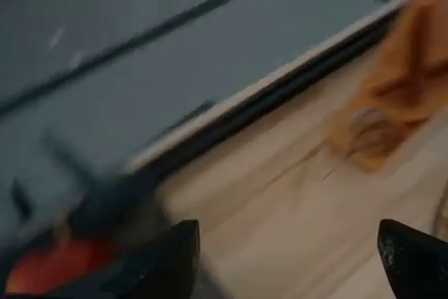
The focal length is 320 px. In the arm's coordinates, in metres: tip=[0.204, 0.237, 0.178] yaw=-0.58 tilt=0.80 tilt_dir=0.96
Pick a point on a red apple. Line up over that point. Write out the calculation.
Red apple: pixel (53, 266)
Where the gripper would land: (274, 296)
Offset right in the image ≈ -0.154 m
Offset up in the image ≈ 0.012 m
Image right, in the arm's axes = (cos(yaw), sin(yaw)) = (cos(-0.58), sin(-0.58)) = (0.836, -0.548)
Image up, in the arm's axes = (-sin(yaw), cos(yaw)) = (0.548, 0.836)
Move = offset right × image right + offset up × image up = -0.154 × (0.836, -0.548) + 0.012 × (0.548, 0.836) = (-0.122, 0.094) m
New position = tip + move = (0.204, 0.237) + (-0.122, 0.094) = (0.082, 0.331) m
Length of the move = √((-0.122)² + 0.094²) = 0.154 m
Lined up already (within 0.02 m)? 0.154 ≥ 0.02, so no
